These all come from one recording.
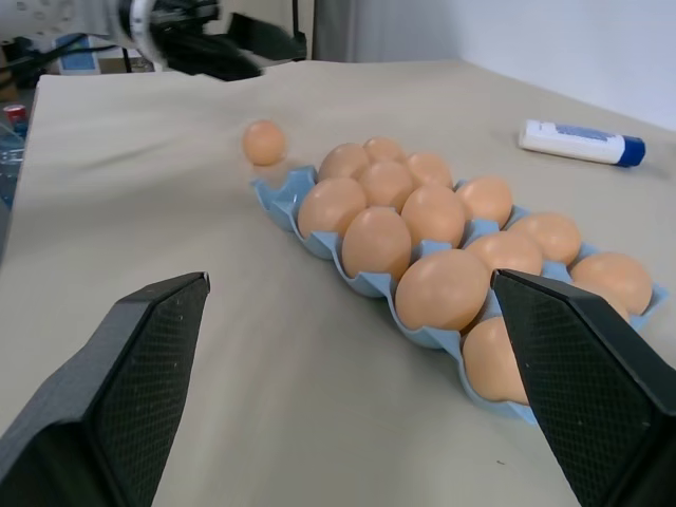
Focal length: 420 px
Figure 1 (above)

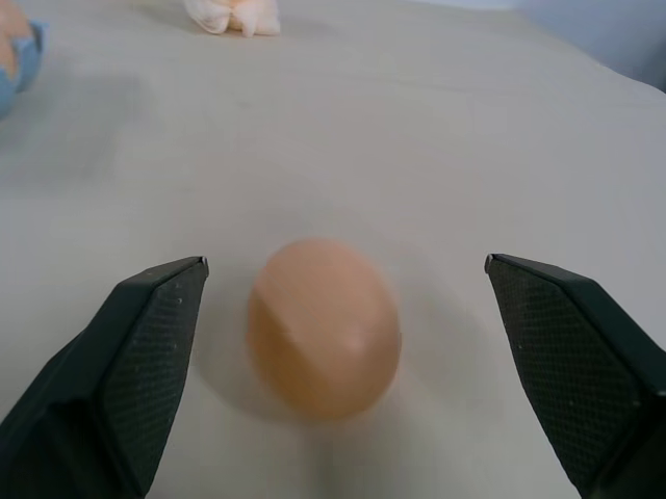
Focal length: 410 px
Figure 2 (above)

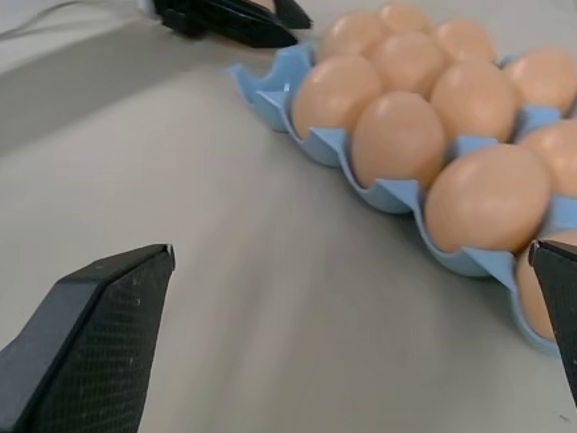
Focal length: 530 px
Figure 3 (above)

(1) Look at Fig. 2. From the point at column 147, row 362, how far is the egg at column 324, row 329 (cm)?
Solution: around 4.4 cm
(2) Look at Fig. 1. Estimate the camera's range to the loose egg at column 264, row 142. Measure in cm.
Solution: around 39.0 cm
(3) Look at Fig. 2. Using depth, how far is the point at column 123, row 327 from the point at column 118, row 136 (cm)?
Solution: around 16.7 cm
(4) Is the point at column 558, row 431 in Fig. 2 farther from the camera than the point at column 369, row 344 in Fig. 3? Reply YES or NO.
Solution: NO
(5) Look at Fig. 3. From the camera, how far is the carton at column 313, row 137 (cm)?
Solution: around 25.0 cm
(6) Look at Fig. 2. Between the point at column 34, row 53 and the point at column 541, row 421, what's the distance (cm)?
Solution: around 23.6 cm
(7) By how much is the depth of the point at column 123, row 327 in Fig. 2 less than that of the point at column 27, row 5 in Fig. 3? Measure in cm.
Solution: 38.8 cm
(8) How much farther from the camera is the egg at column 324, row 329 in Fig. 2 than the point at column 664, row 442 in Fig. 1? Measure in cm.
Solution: 4.6 cm
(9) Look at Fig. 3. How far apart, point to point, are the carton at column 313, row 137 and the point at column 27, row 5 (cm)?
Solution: around 33.5 cm
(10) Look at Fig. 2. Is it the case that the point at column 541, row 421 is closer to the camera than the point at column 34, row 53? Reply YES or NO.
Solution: YES
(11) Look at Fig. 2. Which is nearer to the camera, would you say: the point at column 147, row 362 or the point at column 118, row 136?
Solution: the point at column 147, row 362
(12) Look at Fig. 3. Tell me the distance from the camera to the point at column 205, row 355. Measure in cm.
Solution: around 19.5 cm
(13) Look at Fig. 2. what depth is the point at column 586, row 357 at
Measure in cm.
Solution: around 6.6 cm
